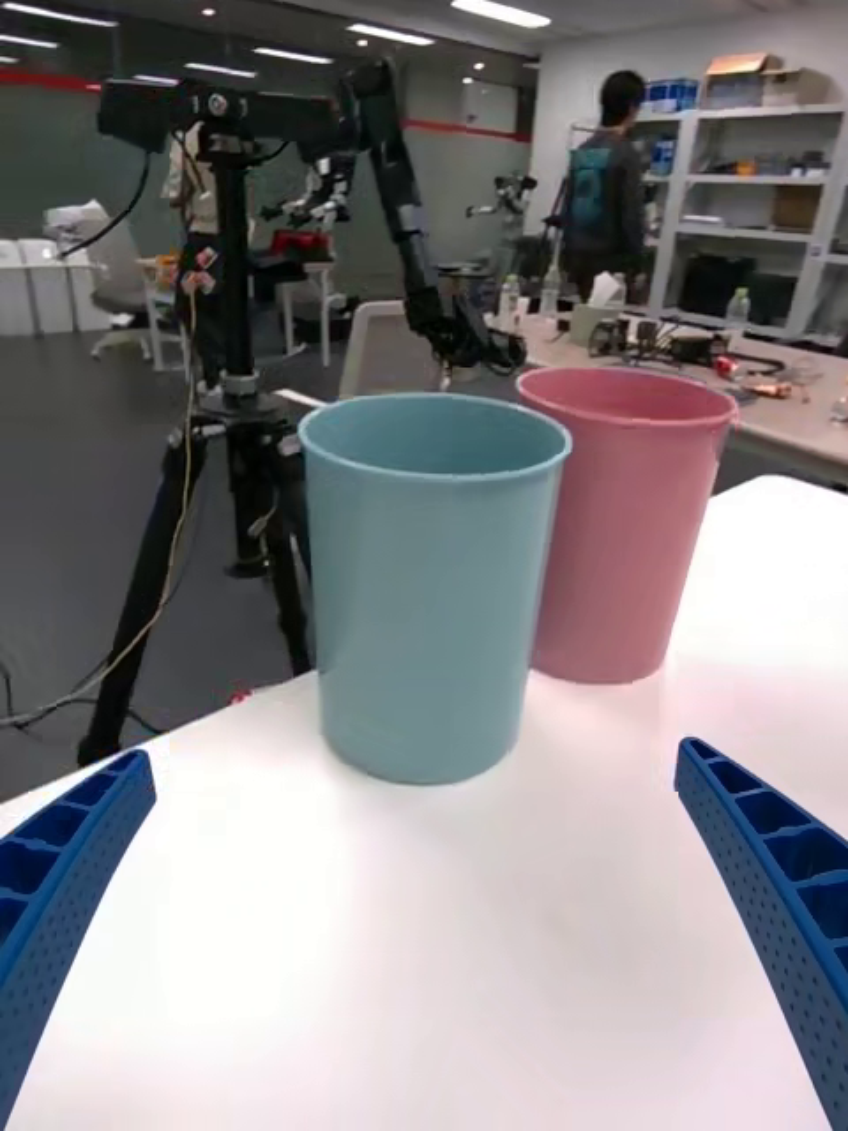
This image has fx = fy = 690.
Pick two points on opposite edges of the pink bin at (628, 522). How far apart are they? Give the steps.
Physical span ≈ 26.6 cm
Edges: (626, 368), (626, 683)
Apparent span = 683 - 368 = 315 px
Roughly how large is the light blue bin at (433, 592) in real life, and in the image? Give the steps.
Physical span ≈ 26.9 cm
Edges: (434, 394), (434, 785)
Apparent span = 785 - 394 = 391 px
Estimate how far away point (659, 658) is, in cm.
58.8
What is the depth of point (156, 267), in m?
4.421
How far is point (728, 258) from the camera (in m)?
6.567
